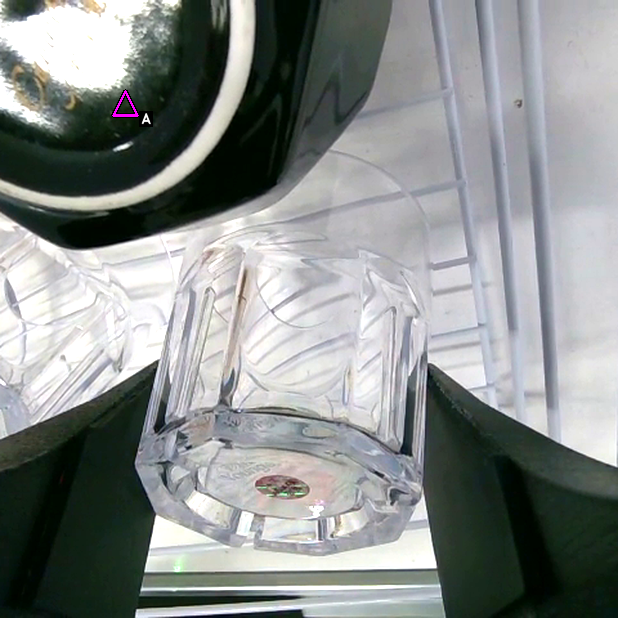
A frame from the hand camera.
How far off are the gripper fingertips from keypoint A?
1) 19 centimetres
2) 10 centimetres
2)

